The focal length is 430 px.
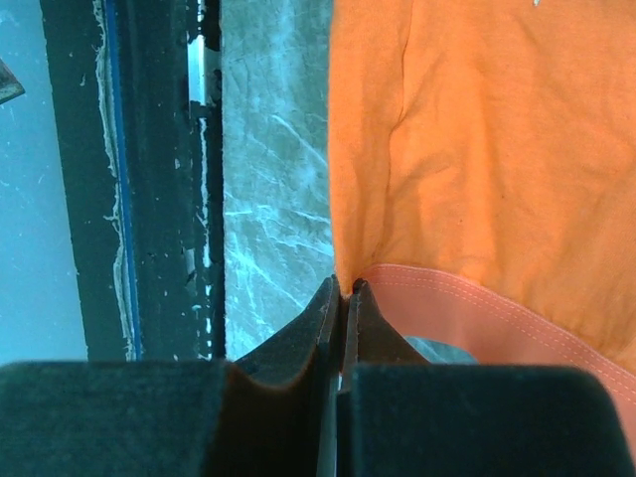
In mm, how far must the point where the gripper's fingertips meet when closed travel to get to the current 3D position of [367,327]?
51

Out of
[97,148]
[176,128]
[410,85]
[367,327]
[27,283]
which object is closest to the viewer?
[367,327]

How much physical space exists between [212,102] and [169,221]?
2.80 inches

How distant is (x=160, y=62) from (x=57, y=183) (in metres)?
0.122

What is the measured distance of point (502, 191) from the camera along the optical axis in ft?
0.456

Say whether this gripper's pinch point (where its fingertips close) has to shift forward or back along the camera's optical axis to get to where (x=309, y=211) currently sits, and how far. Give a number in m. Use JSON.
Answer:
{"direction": "forward", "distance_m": 0.043}

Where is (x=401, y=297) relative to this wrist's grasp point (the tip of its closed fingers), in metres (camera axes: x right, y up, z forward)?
(0.022, -0.005, 0.016)

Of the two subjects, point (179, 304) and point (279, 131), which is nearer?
point (279, 131)

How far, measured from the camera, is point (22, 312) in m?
0.360

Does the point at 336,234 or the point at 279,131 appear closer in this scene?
the point at 336,234

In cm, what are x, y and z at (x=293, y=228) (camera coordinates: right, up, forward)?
(-1.1, 0.5, 20.0)

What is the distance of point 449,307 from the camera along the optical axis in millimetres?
159

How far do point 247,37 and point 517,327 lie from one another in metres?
0.161

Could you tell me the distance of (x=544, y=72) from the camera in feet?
0.400

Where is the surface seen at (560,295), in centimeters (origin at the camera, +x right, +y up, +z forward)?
(8.1, -1.9, 13.5)

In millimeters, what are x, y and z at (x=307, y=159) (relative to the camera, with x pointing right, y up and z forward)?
(-4, 34, 187)

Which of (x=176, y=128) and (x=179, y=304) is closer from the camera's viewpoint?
(x=176, y=128)

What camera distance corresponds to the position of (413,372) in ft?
0.106

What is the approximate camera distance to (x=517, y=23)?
0.122m

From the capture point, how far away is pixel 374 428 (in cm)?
3.0

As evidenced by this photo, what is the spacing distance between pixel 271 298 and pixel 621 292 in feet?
0.492

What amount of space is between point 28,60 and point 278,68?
18.0 centimetres

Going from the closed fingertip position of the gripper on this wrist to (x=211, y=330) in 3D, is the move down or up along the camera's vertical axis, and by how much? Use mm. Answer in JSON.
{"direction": "down", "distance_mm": 33}

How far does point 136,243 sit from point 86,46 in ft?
0.355

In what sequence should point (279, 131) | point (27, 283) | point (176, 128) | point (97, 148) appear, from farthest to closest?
point (27, 283) → point (97, 148) → point (176, 128) → point (279, 131)

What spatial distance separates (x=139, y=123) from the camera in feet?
0.774

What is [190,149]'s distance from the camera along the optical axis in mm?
222
